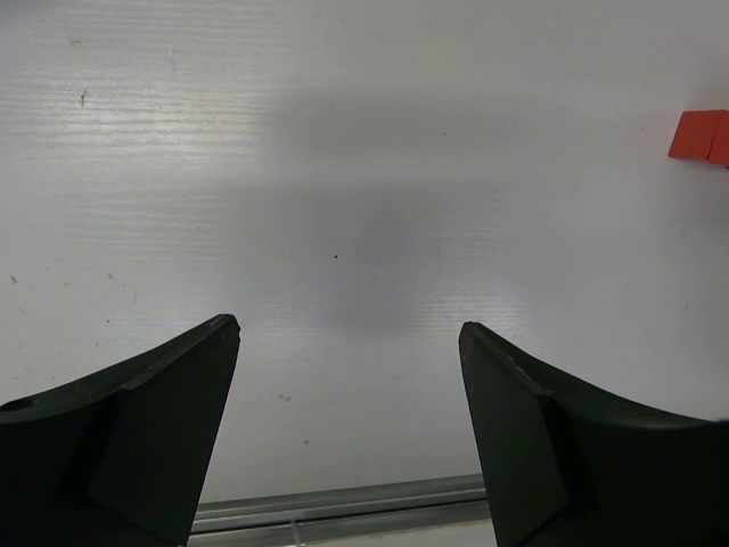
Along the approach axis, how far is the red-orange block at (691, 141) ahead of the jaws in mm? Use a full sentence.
Ignoring sideways offset, the red-orange block at (691, 141) is ahead of the fingertips along the tool axis by 168 millimeters.
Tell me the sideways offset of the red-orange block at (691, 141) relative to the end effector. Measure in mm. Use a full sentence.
Taken left-right from the claw, the red-orange block at (691, 141) is located 216 millimeters right.
